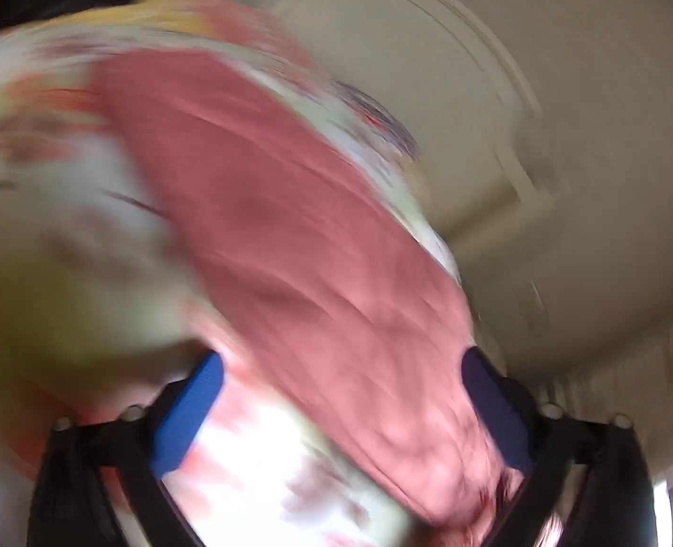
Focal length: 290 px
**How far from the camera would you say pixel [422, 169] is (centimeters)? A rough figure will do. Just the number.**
94

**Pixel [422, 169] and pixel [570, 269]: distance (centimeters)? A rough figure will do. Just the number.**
66

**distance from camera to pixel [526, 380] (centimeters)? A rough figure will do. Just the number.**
100

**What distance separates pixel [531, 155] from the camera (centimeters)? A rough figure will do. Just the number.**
77

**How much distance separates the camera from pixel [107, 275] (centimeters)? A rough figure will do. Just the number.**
9

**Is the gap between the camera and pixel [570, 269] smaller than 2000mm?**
Yes.

